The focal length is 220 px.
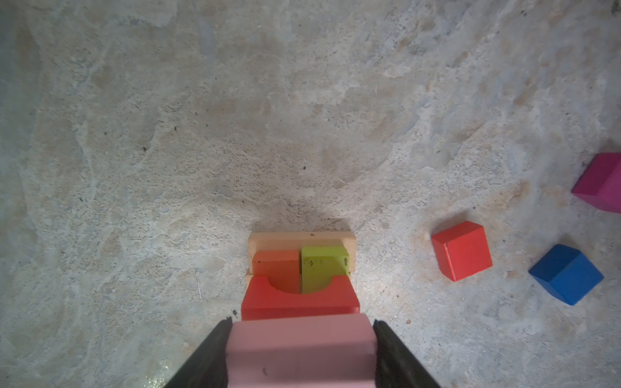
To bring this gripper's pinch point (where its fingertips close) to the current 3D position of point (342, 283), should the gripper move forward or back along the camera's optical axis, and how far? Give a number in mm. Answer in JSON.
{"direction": "forward", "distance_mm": 32}

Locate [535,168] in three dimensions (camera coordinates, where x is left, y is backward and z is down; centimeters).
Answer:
(-16.8, -15.6, -2.5)

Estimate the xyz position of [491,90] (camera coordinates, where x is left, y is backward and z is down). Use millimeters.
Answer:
(-127, -145, -72)

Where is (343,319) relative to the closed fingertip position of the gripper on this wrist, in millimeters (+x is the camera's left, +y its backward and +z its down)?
(-18, 5, -7)

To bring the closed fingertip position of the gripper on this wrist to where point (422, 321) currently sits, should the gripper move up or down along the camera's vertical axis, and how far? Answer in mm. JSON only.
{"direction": "down", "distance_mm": 39}

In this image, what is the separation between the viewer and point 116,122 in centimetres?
14.4

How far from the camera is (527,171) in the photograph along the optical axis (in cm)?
15.7

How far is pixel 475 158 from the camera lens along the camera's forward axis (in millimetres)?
154

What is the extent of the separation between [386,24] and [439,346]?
0.23m

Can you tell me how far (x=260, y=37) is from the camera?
0.454ft

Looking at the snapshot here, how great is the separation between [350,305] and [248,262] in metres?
0.09

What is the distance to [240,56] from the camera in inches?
5.53

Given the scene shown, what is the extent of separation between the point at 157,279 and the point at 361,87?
0.20m

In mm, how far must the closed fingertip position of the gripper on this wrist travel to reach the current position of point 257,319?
23

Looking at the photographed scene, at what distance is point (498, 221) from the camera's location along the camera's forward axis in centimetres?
16.4

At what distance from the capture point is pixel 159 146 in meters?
0.15

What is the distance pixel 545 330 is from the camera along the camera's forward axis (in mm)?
183

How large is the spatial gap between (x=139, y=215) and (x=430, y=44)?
0.22 m

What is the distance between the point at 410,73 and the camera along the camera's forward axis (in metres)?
0.14

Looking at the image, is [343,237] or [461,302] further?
[461,302]

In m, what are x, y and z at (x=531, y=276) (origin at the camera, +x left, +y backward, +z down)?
(-0.183, -0.173, 0.053)

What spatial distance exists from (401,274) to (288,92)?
5.96 inches

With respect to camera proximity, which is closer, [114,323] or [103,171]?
[103,171]

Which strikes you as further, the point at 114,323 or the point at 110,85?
the point at 114,323

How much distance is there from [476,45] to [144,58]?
0.700ft
